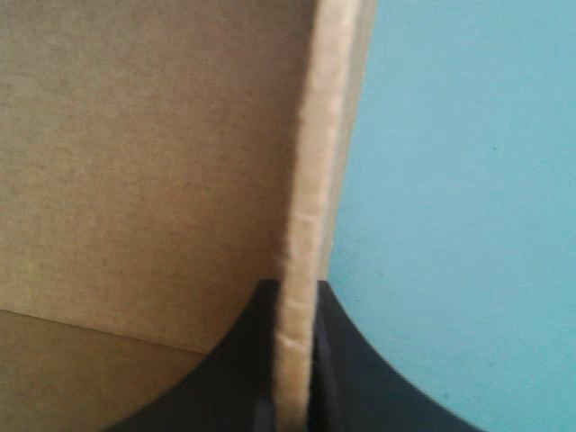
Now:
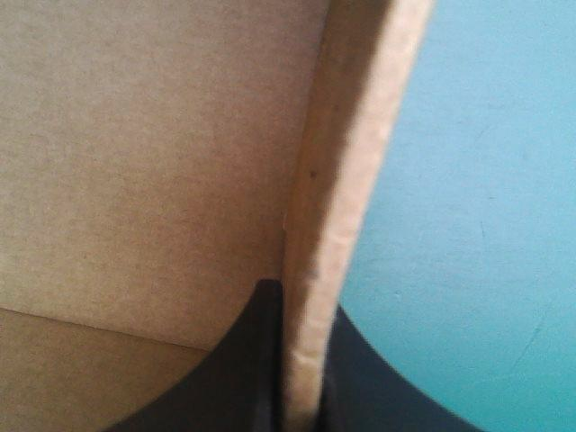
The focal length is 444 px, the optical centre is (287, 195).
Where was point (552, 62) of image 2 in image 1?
[395, 219]
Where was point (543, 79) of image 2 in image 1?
[389, 229]
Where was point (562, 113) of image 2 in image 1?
[401, 250]
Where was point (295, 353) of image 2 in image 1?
moved
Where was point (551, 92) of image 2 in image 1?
[394, 237]
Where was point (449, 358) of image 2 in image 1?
hidden
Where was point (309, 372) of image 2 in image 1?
moved
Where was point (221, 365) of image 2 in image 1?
on the gripper
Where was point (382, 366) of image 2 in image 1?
on the gripper
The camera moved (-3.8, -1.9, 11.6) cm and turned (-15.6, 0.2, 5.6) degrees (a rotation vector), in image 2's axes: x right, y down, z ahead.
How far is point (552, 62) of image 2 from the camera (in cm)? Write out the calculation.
Same point in image 1: (395, 219)
Lens distortion: small
With the camera's turn undone = (395, 219) rotated by (15.6, -0.2, -5.6) degrees = (392, 86)
Shift in x = 392 - 552 = -160 px
Pixels from centre = 392 - 287 = 105 px
Depth = (focal length * move right - pixels from centre * move ahead) / shift = (444 * (-3.8) - 105 * 11.6) / (-160) = (-1687.2 - 1218) / (-160) = -2905.2 / (-160) = 18.2 cm
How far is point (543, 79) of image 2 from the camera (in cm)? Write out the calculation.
Same point in image 1: (389, 229)
Lens distortion: small
With the camera's turn undone = (389, 229) rotated by (15.6, -0.2, -5.6) degrees = (386, 97)
Shift in x = 386 - 543 = -157 px
Pixels from centre = 386 - 287 = 99 px
Depth = (focal length * move right - pixels from centre * move ahead) / shift = (444 * (-3.8) - 99 * 11.6) / (-157) = (-1687.2 - 1148.4) / (-157) = -2835.6 / (-157) = 18.1 cm
